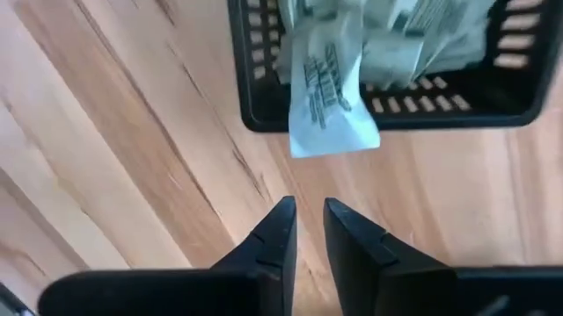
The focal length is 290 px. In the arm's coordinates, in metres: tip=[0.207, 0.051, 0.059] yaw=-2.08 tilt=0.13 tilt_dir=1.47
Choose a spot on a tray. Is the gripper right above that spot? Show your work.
Tray: at (263, 118)
Going straight down, the gripper lands at: (318, 141)
Gap right in the image ≈ -0.022 m
Gap up in the image ≈ 0.029 m
Image right, in the arm's axes = (cos(yaw), sin(yaw)) = (cos(-2.08), sin(-2.08)) = (-0.487, -0.873)
Image up, in the arm's axes = (-sin(yaw), cos(yaw)) = (0.873, -0.487)
Move = gap right × image right + gap up × image up = -0.022 × (-0.487, -0.873) + 0.029 × (0.873, -0.487) = (0.036, 0.005) m
New position = tip + move = (0.207, 0.051) + (0.036, 0.005) = (0.243, 0.056) m
Distance to move = √(0.036² + 0.005²) = 0.036 m
Lined up (within 0.02 m)? 0.036 ≥ 0.02, so no
